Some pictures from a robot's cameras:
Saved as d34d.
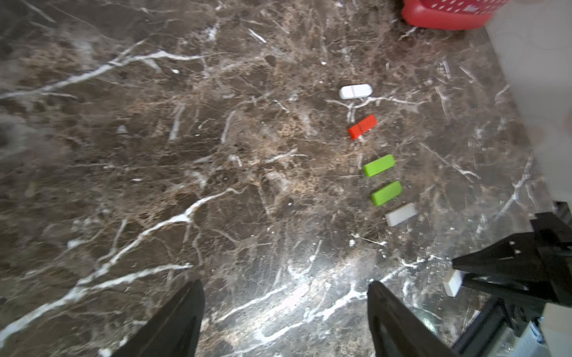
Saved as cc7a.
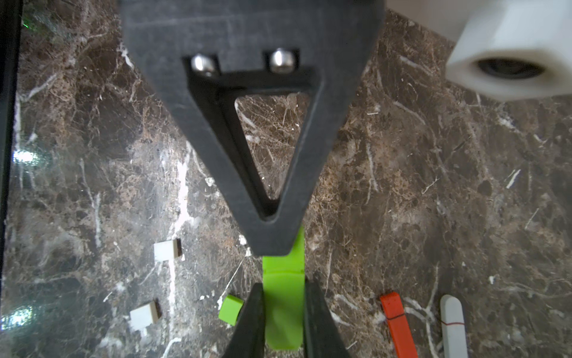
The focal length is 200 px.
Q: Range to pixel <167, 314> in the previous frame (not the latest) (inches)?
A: 2.9
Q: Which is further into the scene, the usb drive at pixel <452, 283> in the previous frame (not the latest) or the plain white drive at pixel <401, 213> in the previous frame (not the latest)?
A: plain white drive
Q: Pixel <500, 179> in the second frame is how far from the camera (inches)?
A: 8.5
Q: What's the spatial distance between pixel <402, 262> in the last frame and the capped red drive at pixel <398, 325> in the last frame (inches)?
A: 2.1
